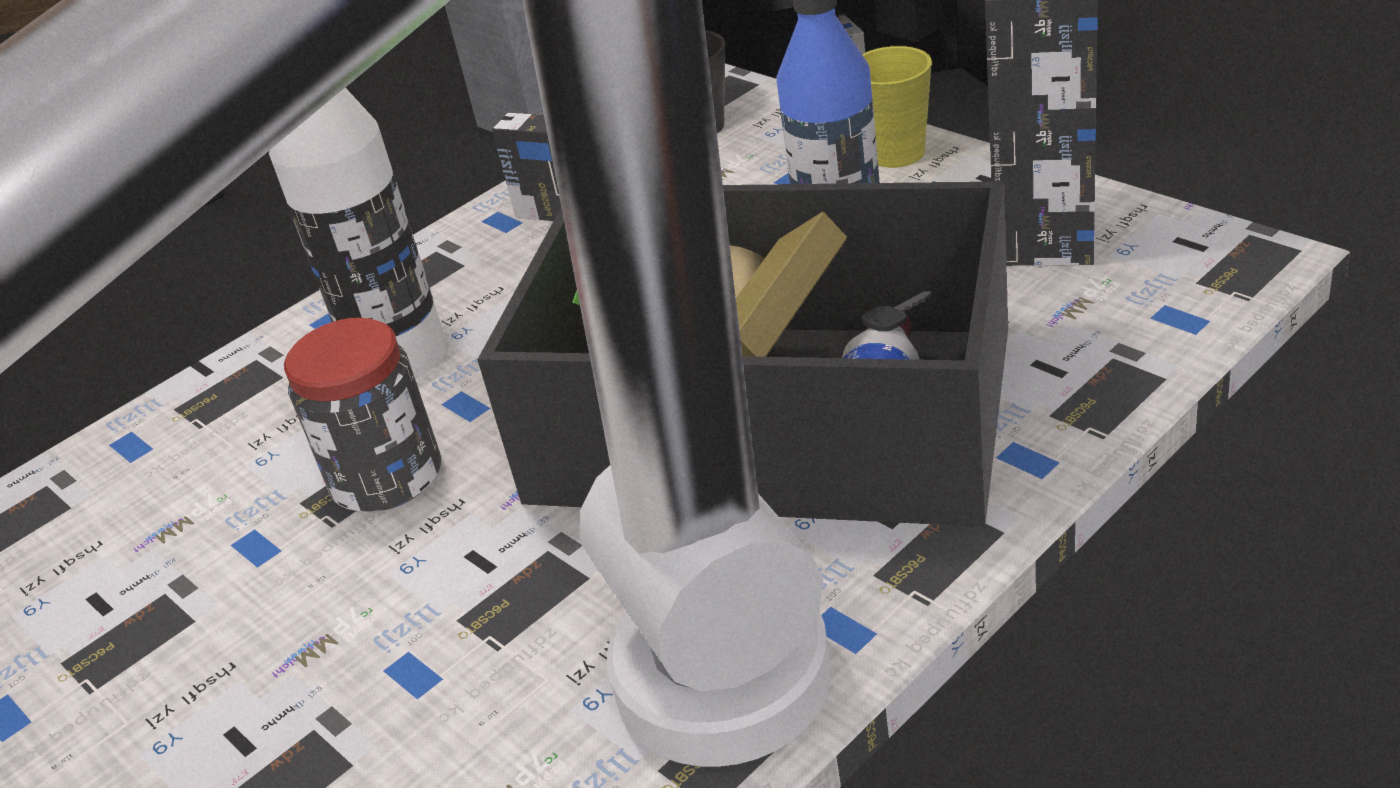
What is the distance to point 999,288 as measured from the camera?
3.127 ft

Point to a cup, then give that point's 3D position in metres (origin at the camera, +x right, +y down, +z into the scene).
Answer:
(899, 103), at (0.160, -0.234, 1.193)

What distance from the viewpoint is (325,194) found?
1002 millimetres

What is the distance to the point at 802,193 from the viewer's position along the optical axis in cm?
100.0

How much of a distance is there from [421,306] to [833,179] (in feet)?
1.033

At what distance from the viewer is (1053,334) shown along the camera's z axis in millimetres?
1029

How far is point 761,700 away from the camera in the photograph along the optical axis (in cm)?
76.9

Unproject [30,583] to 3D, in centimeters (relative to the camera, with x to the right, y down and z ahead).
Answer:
(-44.5, 12.6, 98.5)

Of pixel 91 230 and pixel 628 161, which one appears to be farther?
pixel 628 161

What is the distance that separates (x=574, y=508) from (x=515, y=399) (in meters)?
0.091

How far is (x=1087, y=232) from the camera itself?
1069 mm

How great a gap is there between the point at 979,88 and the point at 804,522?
2002mm

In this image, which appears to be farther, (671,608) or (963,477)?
(963,477)

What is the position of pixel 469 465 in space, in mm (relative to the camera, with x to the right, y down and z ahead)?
(-157, 49, 1013)

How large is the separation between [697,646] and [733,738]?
2.68 inches

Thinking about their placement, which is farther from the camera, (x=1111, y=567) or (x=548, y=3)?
(x=1111, y=567)

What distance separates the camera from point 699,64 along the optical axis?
1.933 feet

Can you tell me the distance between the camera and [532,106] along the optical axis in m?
2.777
